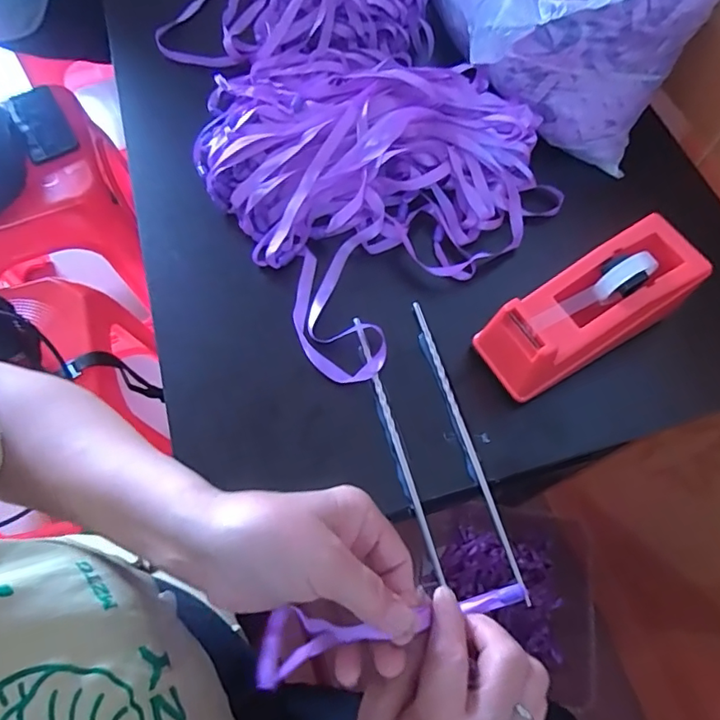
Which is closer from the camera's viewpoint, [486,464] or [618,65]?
[486,464]

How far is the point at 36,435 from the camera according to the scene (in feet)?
1.012

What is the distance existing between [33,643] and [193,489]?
90 mm

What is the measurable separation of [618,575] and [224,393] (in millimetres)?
885

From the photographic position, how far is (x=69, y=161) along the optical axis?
0.856 m

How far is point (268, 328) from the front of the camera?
0.415 metres

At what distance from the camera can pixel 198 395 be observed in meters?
0.393

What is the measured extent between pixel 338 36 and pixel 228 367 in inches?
14.16

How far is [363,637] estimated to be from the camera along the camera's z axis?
0.272 meters

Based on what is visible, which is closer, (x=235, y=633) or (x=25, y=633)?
(x=25, y=633)

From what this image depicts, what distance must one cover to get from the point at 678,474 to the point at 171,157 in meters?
0.679

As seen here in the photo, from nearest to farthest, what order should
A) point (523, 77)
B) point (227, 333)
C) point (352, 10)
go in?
point (227, 333) < point (523, 77) < point (352, 10)

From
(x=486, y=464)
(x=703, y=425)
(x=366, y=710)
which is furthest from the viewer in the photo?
(x=703, y=425)

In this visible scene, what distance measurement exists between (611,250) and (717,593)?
1.704ft

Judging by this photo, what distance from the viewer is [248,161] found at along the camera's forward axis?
43.8 centimetres

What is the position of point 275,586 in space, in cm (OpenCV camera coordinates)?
(-4.0, 10.7, 24.9)

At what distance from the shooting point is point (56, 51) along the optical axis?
0.971m

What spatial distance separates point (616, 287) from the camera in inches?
13.79

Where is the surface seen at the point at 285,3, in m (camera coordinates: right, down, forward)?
(-0.074, -0.355, 0.525)

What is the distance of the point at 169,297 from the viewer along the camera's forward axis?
423 millimetres

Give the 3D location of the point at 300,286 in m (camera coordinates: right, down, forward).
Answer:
(-0.048, -0.060, 0.426)

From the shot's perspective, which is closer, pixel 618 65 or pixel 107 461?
pixel 107 461
